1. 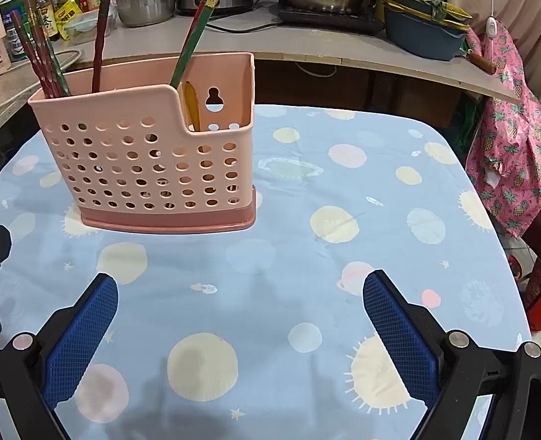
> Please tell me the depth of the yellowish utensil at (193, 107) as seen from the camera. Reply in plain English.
It's about 249 mm away.
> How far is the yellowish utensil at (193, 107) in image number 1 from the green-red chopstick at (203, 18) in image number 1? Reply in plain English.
Approximately 87 mm.
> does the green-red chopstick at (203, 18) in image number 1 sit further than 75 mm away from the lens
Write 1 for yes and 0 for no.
1
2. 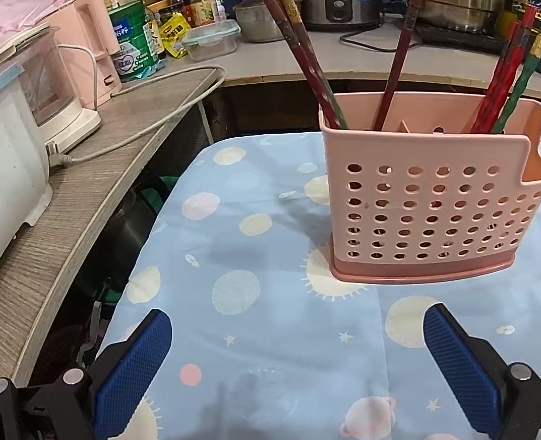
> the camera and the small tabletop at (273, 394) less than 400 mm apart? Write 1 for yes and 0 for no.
1
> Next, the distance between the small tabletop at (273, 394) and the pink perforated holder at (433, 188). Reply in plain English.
approx 187 mm
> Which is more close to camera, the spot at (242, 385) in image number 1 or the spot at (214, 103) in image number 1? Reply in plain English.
The spot at (242, 385) in image number 1 sits closer.
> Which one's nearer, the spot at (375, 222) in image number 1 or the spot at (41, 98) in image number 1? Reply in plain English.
the spot at (41, 98) in image number 1
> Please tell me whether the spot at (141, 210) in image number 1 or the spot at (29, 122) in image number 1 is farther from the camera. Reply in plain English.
That would be the spot at (29, 122) in image number 1.
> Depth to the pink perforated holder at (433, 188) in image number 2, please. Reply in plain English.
182 mm.
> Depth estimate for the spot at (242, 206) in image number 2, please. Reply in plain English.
About 356 mm from the camera.
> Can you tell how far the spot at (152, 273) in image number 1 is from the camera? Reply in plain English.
The depth is 249 mm.
